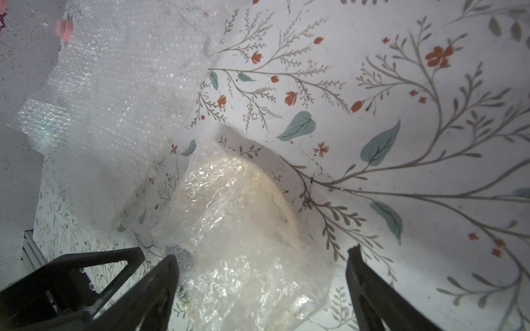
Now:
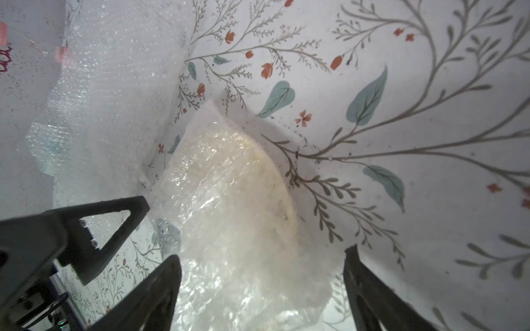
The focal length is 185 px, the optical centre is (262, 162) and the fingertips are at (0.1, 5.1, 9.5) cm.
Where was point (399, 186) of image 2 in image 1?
[399, 223]
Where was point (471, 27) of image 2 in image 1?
[472, 104]
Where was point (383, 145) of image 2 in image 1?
[389, 186]
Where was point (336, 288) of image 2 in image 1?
[335, 300]
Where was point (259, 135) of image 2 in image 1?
[277, 156]
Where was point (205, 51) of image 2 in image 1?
[229, 65]
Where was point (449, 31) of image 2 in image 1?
[455, 103]
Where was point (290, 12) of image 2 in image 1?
[318, 50]
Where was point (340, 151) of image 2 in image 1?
[351, 184]
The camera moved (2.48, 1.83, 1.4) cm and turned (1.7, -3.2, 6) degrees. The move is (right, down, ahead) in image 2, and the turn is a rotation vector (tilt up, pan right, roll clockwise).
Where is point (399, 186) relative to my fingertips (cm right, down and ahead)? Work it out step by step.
Same point in image 1: (399, 223)
Lens distortion: small, but non-square pixels can throw off triangulation
Depth by eye ≈ 10.0 cm
Right of the camera = (x − centre x) × depth / focal length = (399 − 262) × 10.0 / 185 = 7.4 cm
Down from the camera = (y − centre y) × depth / focal length = (186 − 162) × 10.0 / 185 = 1.3 cm
Offset = (right, down, depth) − fingertips = (7.4, 1.3, 10.0) − (0.1, 5.1, 9.5) = (7.3, -3.8, 0.5) cm
Between the fingers? no
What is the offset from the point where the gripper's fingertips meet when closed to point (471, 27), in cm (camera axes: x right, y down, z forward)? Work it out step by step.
Same point in image 1: (472, 104)
Lens distortion: small
Without the rotation = (472, 104) rotated by (-1.7, 3.2, -6) degrees = (487, 83)
Shift in y = 83 − 27 = 56 px
Pixels from centre = 83 − 162 = -79 px
Depth = (focal length × move down − pixels from centre × move ahead) / shift = (185 × 1.83 − (-79) × 1.4) / 56 = (338.55 − (-110.6)) / 56 = 449.15 / 56 = 8.0 cm
Right of the camera ≈ 9.1 cm
Down from the camera ≈ -5.5 cm
Offset = (right, down, depth) − fingertips = (9.1, -5.5, 8.0) − (0.1, 5.1, 9.5) = (9.0, -10.6, -1.5) cm
Between the fingers? no
